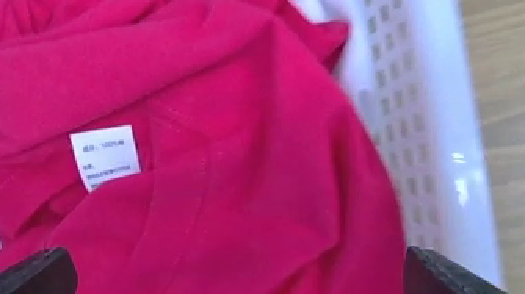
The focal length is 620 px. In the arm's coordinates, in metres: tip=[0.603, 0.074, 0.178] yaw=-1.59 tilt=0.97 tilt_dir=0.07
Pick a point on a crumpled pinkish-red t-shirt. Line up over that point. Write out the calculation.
Crumpled pinkish-red t-shirt: at (177, 199)
Spot straight below the gripper: (275, 251)
Gap right in the image: about -0.037 m
Gap up in the image: about 0.020 m
Image right, in the arm's axes = (cos(yaw), sin(yaw)) = (cos(-1.59), sin(-1.59)) = (-0.019, -1.000)
Image up, in the arm's axes = (-sin(yaw), cos(yaw)) = (1.000, -0.019)
Move = gap right * image right + gap up * image up = -0.037 * (-0.019, -1.000) + 0.020 * (1.000, -0.019) = (0.021, 0.037) m
Goal = tip + move = (0.603, 0.074) + (0.021, 0.037) = (0.624, 0.111) m
Distance to move = sqrt(0.021^2 + 0.037^2) = 0.043 m
Lined up before the move (within 0.02 m)? 0.043 >= 0.02, so no
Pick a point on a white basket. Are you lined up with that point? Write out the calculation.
White basket: at (414, 60)
Spot straight below the gripper: (275, 251)
Gap right in the image: about 0.048 m
Gap up in the image: about 0.060 m
Image right, in the arm's axes = (cos(yaw), sin(yaw)) = (cos(-1.59), sin(-1.59)) = (-0.019, -1.000)
Image up, in the arm's axes = (-sin(yaw), cos(yaw)) = (1.000, -0.019)
Move = gap right * image right + gap up * image up = 0.048 * (-0.019, -1.000) + 0.060 * (1.000, -0.019) = (0.059, -0.049) m
Goal = tip + move = (0.603, 0.074) + (0.059, -0.049) = (0.662, 0.025) m
Distance to move = sqrt(0.059^2 + (-0.049)^2) = 0.077 m
Lined up (within 0.02 m)? 0.077 >= 0.02, so no
